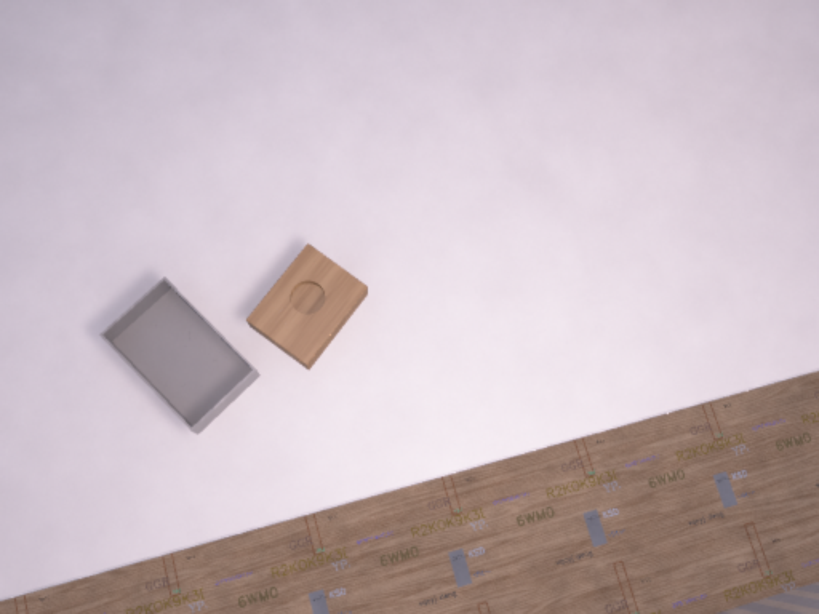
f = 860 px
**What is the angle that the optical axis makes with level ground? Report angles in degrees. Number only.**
76

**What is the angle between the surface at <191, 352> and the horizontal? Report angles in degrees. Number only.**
0

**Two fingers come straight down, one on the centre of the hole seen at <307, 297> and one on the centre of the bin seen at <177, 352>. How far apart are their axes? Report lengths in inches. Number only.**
5

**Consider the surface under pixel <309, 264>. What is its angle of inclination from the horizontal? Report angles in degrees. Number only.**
0

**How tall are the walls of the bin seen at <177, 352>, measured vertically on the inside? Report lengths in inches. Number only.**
1

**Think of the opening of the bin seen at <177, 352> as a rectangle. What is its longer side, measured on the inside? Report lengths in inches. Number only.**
5

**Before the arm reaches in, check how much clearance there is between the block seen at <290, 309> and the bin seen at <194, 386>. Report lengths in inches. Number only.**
1

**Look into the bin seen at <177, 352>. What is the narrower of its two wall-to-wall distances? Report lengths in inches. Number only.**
3

